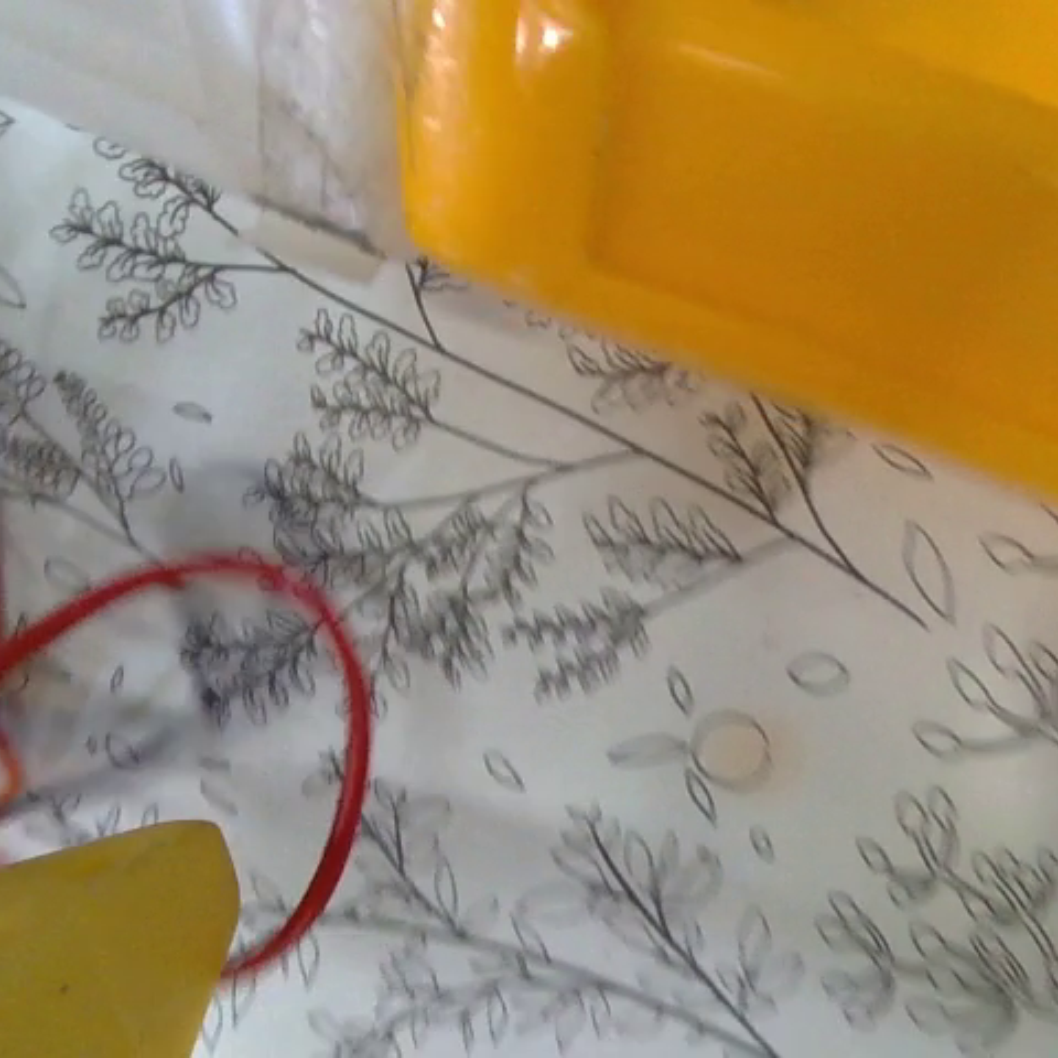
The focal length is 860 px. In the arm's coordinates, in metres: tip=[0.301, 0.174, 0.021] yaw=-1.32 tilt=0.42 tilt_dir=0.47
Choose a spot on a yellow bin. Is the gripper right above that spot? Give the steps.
Yellow bin: at (1028, 236)
Where the gripper would land: (668, 822)
Offset right in the picture ≈ 0.027 m
Offset up in the picture ≈ 0.055 m
Picture right, in the arm's axes = (cos(yaw), sin(yaw)) = (cos(-1.32), sin(-1.32)) = (0.248, -0.969)
Picture up, in the arm's axes = (-sin(yaw), cos(yaw)) = (0.969, 0.248)
Move = offset right × picture right + offset up × picture up = 0.027 × (0.248, -0.969) + 0.055 × (0.969, 0.248) = (0.060, -0.013) m
New position = tip + move = (0.301, 0.174) + (0.060, -0.013) = (0.361, 0.161) m
Length of the move = √(0.060² + (-0.013)²) = 0.061 m
Lined up (within 0.02 m)? 0.061 ≥ 0.02, so no
